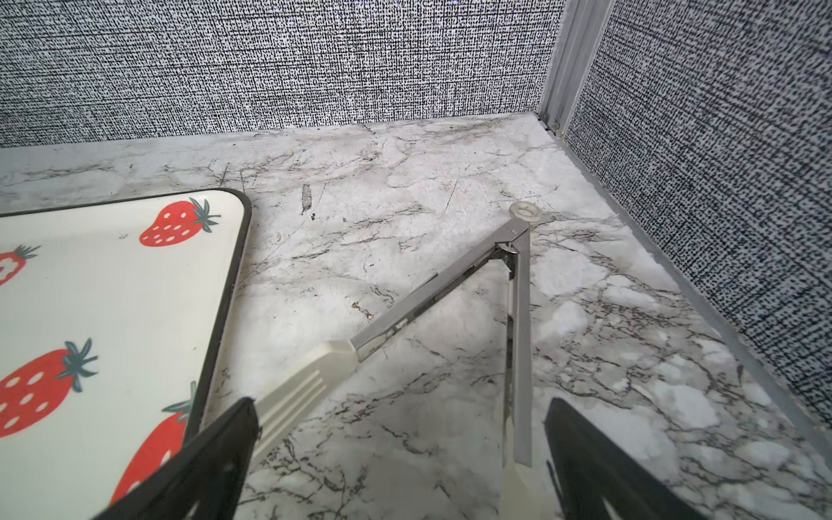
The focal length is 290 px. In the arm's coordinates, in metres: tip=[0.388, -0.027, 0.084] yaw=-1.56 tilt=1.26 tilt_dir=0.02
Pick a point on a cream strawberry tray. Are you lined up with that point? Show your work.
Cream strawberry tray: pixel (119, 275)
Going straight down, the gripper lands at: (404, 468)
Offset right in the picture ≈ -0.222 m
Offset up in the picture ≈ 0.121 m
Picture right, in the arm's axes = (cos(yaw), sin(yaw)) = (cos(-1.56), sin(-1.56)) = (0.011, -1.000)
Picture up, in the arm's axes = (-sin(yaw), cos(yaw)) = (1.000, 0.011)
Move = offset right × picture right + offset up × picture up = -0.222 × (0.011, -1.000) + 0.121 × (1.000, 0.011) = (0.119, 0.223) m
Goal = tip + move = (0.388, -0.027) + (0.119, 0.223) = (0.507, 0.196) m
Length of the move = √(0.119² + 0.223²) = 0.253 m
Lined up (within 0.02 m)? 0.253 ≥ 0.02, so no
